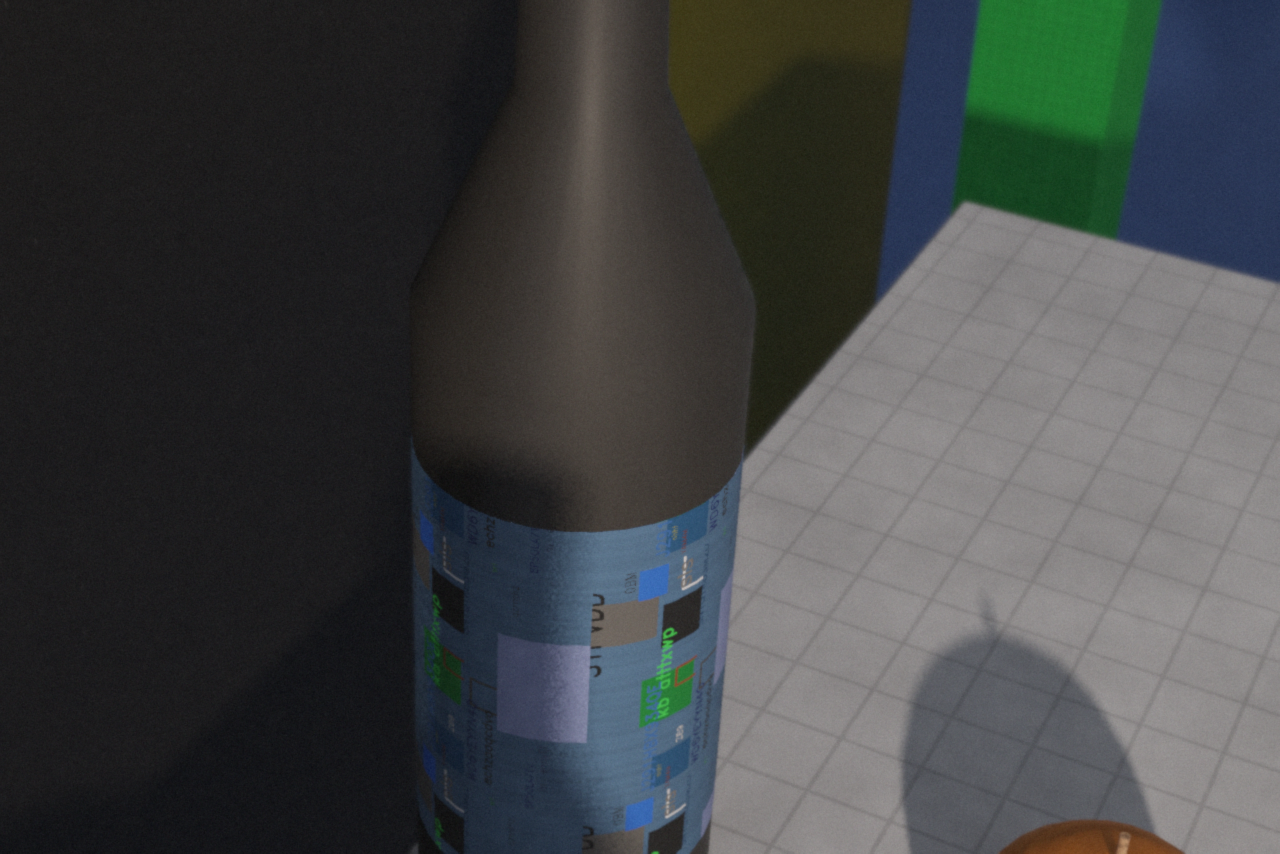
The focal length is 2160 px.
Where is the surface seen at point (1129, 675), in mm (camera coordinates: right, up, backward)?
(151, -77, -666)

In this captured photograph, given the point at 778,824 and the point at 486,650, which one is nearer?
the point at 486,650

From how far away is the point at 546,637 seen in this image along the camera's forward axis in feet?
1.57

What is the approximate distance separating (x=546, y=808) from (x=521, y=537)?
0.256ft

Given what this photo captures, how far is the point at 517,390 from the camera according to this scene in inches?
17.52

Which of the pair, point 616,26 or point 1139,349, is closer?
point 616,26

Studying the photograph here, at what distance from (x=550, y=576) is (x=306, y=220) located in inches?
15.71

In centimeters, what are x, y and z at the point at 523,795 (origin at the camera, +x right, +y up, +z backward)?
(-2.7, -8.6, -50.6)

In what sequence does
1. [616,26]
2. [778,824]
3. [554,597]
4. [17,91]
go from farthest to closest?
1. [17,91]
2. [778,824]
3. [554,597]
4. [616,26]

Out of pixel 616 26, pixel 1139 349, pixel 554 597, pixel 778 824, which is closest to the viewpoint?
pixel 616 26

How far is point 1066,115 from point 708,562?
1199 millimetres

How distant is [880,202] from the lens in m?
2.25

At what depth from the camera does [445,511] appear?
1.559 feet

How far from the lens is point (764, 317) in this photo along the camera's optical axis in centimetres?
201.5

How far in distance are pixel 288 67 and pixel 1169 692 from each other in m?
0.39

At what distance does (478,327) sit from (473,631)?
0.255ft

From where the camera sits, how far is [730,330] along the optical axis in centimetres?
45.8

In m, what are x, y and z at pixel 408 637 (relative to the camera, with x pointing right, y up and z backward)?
(-0.110, -0.100, -1.028)

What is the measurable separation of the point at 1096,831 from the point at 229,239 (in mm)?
411

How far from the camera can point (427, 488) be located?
0.48m

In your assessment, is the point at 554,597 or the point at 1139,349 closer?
the point at 554,597

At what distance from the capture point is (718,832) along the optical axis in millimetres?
601

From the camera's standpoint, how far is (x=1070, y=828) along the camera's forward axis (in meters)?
0.52
